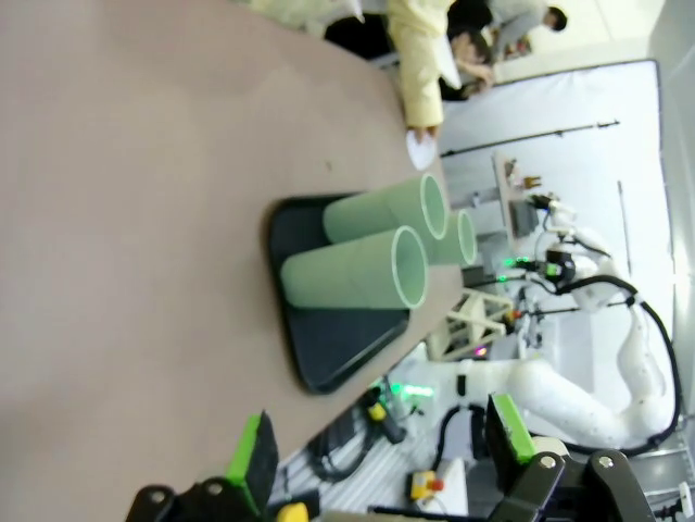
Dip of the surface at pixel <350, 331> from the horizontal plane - 1 deg
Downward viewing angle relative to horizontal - 33 deg
